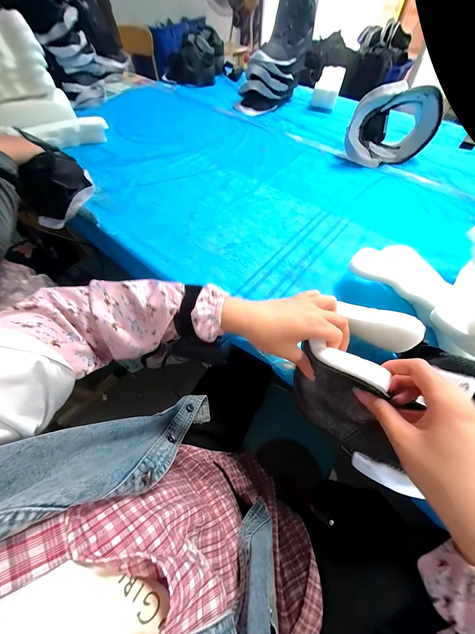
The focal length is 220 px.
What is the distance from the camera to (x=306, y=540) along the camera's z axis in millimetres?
388

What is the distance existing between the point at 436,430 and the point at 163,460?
252 mm

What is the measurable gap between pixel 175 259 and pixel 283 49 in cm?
89.6

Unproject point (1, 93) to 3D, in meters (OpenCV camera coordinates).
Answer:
(-0.801, -0.758, 0.751)

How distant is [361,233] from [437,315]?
0.929 feet

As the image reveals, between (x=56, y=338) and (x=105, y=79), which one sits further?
(x=105, y=79)

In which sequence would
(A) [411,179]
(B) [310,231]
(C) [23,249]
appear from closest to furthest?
(B) [310,231] < (A) [411,179] < (C) [23,249]

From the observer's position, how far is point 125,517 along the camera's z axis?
0.603 feet

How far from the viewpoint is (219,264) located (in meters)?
0.491

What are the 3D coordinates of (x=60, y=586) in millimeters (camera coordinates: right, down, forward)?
(-111, 169, 138)

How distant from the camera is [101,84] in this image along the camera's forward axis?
1034 millimetres

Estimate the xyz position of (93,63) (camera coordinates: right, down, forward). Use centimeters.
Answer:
(-60.5, -106.3, 93.0)

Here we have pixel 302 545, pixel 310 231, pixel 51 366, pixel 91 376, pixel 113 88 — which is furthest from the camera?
pixel 113 88

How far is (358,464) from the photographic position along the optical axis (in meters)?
0.303

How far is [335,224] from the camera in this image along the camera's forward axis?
0.541 m

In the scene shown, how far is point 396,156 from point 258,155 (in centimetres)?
42.4

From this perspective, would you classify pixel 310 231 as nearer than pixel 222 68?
Yes

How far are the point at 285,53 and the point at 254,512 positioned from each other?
132.3 centimetres

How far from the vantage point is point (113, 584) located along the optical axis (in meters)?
0.153

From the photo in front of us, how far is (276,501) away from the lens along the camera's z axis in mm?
456

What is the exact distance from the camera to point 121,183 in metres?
0.650

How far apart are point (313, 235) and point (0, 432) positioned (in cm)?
58.2

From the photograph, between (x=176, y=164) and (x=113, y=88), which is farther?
(x=113, y=88)
